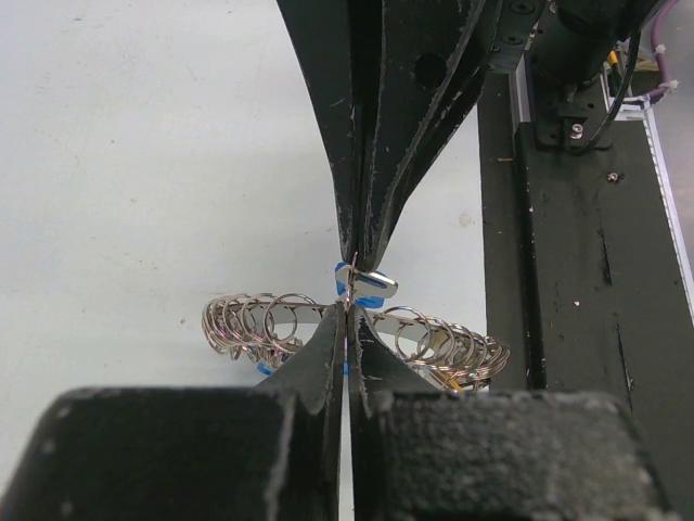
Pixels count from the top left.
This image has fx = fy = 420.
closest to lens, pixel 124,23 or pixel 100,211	pixel 100,211
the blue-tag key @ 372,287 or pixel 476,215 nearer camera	the blue-tag key @ 372,287
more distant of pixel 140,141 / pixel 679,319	pixel 140,141
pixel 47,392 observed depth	32.8 centimeters
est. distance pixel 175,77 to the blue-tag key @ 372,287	40.7 centimeters
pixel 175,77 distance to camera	45.5 centimeters
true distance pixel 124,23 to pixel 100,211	25.2 centimeters
